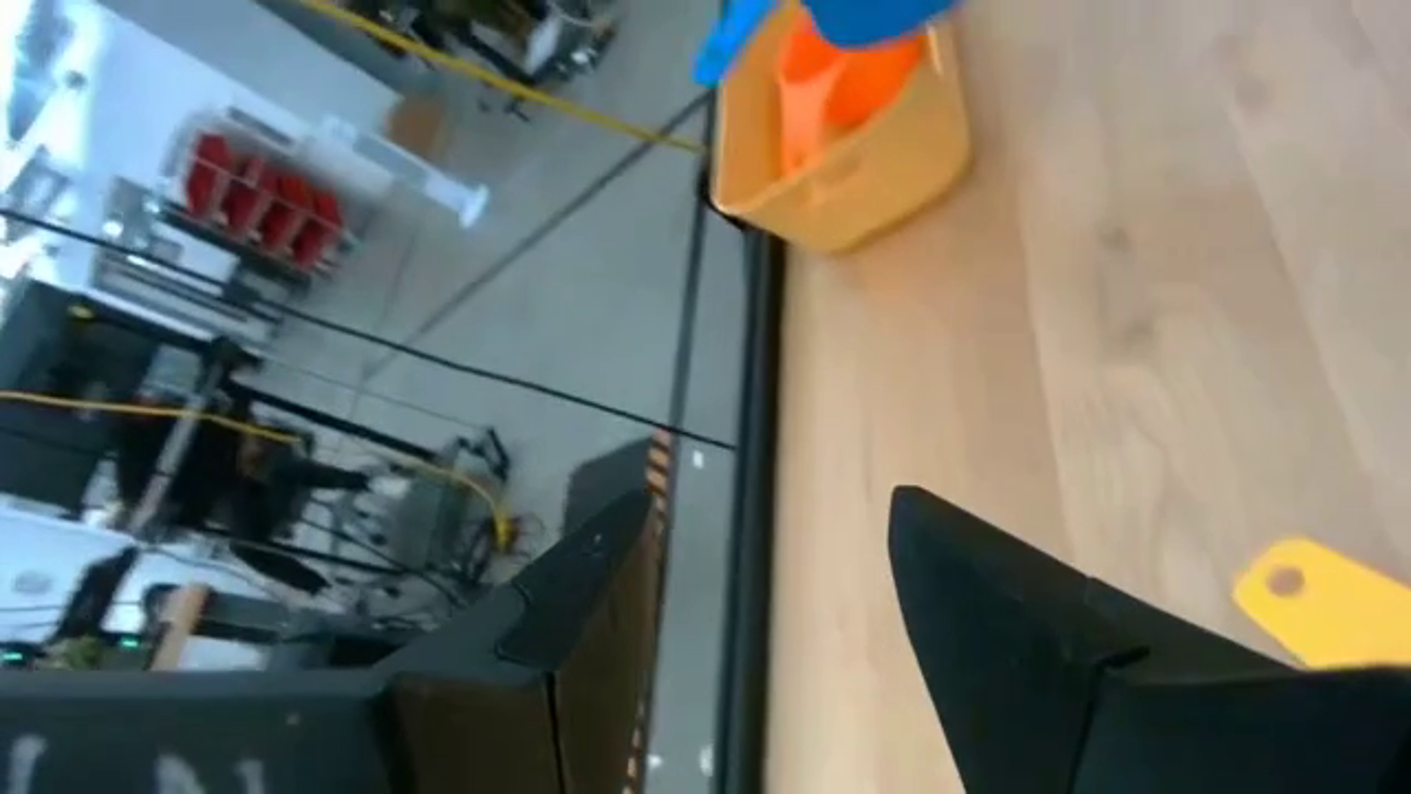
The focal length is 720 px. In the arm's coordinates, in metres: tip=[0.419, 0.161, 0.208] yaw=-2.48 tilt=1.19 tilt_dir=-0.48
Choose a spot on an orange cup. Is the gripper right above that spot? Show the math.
Orange cup: pixel (849, 80)
Spot straight below the gripper: (1224, 743)
Error right in the picture ≈ -0.038 m
Error up in the picture ≈ 0.369 m
Picture right, in the arm's axes = (cos(yaw), sin(yaw)) = (cos(-2.48), sin(-2.48)) = (-0.789, -0.614)
Picture up, in the arm's axes = (-sin(yaw), cos(yaw)) = (0.614, -0.789)
Move = error right · picture right + error up · picture up = -0.038 · (-0.789, -0.614) + 0.369 · (0.614, -0.789) = (0.257, -0.268) m
Target = tip + move = (0.419, 0.161) + (0.257, -0.268) = (0.676, -0.107) m
Length of the move = √(0.257² + (-0.268)²) = 0.371 m
Lined up (within 0.02 m)? 0.371 ≥ 0.02, so no
